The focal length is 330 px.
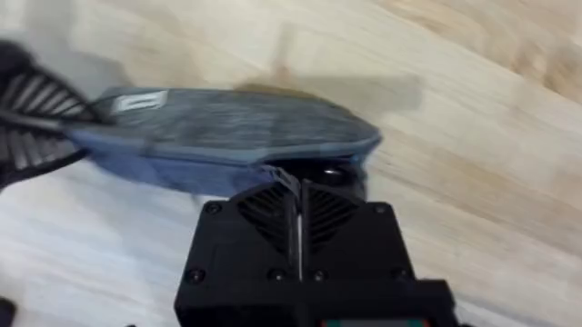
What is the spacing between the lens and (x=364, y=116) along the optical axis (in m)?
0.307

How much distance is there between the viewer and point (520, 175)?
32.7 cm

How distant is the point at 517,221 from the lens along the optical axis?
335mm

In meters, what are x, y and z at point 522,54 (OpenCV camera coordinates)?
(0.210, -0.098, 0.307)

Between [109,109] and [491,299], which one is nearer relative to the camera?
[109,109]

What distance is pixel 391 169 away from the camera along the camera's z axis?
0.317 m

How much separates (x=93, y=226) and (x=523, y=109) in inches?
16.46

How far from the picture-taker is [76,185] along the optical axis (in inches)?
11.76

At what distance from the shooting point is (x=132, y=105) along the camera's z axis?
0.237m

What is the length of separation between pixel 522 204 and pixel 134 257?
0.383 meters

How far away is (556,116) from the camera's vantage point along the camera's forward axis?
12.58 inches

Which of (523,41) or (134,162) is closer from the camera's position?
(134,162)

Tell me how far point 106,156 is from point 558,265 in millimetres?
436

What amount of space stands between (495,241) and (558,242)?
0.069m

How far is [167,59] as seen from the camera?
0.940 ft

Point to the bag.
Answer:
(227, 127)

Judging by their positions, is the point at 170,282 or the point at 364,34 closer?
the point at 364,34

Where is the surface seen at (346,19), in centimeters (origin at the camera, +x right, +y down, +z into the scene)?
(4.5, -12.3, 29.1)
